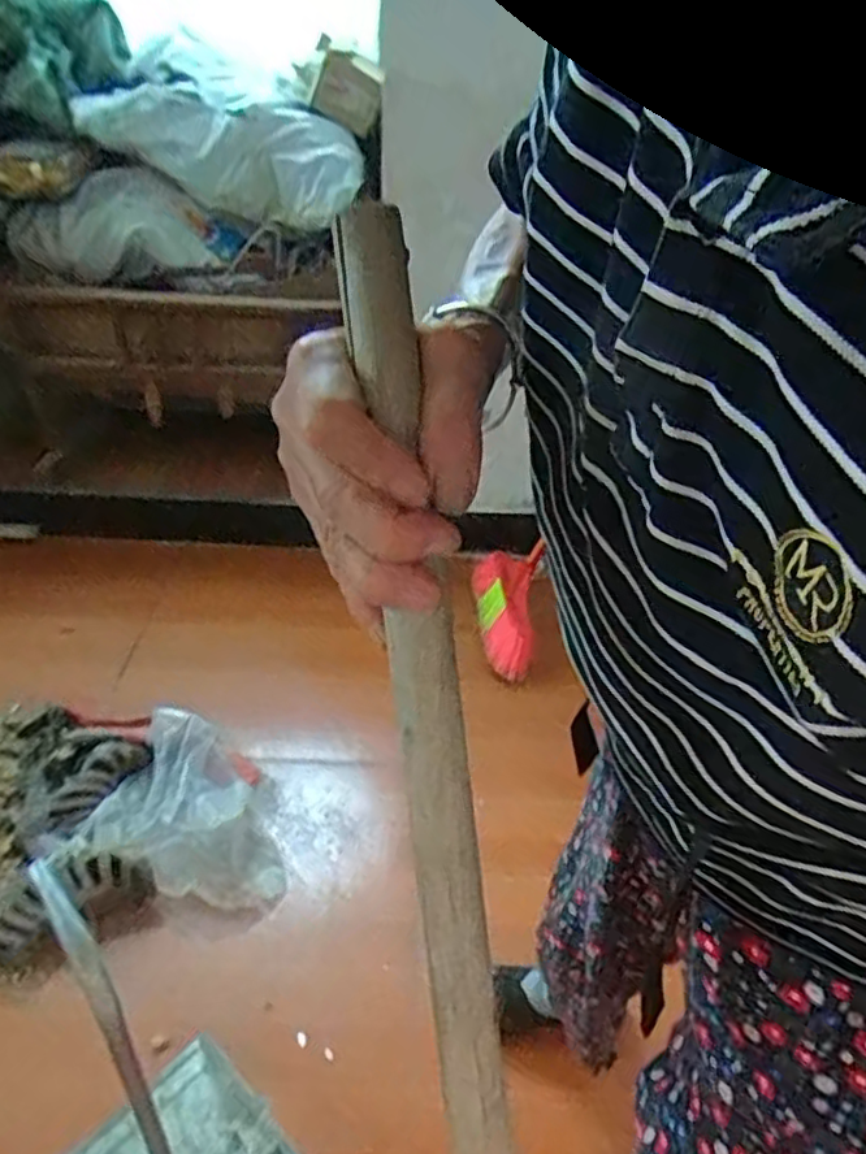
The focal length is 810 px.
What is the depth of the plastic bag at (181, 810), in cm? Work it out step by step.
Edge pixels: (119, 787), (284, 895)
Real size ≈ 30.2 cm
Size in pixels = √((284 - 119)² + (895 - 787)²) = 197 px
Depth = focal length × real size / size in pixels = 810 × 30.2 / 197 = 124.2 cm
